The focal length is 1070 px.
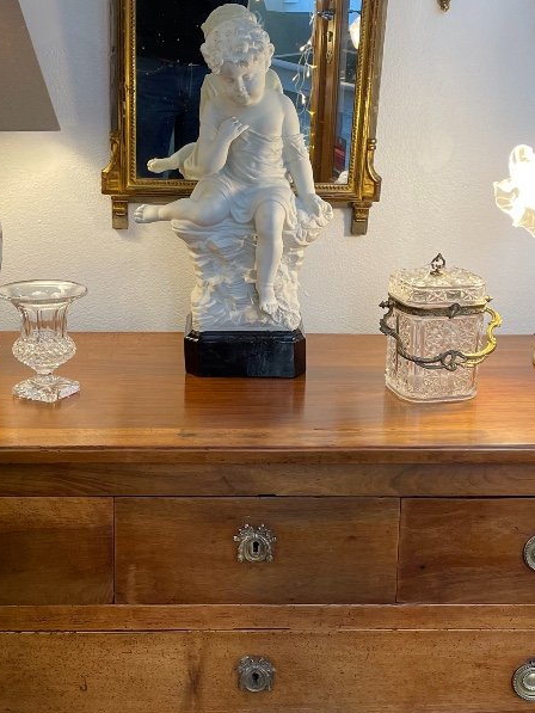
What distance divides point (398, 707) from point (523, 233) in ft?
3.24

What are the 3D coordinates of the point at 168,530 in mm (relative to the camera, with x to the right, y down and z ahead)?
(-149, 264, 1600)

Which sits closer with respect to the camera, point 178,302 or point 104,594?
point 104,594

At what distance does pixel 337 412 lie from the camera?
1.69 m

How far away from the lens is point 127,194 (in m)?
2.06

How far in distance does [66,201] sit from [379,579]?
3.16ft

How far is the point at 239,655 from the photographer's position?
65.3 inches

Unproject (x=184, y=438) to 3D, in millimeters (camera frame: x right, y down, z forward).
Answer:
(-122, 122, 1564)

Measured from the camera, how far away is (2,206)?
207 centimetres

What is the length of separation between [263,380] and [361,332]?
428mm

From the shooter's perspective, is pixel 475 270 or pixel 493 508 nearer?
pixel 493 508

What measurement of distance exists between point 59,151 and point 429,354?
2.73 feet

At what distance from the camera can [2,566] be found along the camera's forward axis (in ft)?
5.25

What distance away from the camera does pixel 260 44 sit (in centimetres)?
169

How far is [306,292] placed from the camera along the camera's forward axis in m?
2.17

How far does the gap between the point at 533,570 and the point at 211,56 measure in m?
0.95

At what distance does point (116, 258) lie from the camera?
83.4 inches

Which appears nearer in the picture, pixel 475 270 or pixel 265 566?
pixel 265 566

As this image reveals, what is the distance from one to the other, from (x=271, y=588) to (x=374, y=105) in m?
0.95

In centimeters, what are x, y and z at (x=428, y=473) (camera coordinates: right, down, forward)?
(24, 18, 160)

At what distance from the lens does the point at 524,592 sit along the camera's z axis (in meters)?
1.67
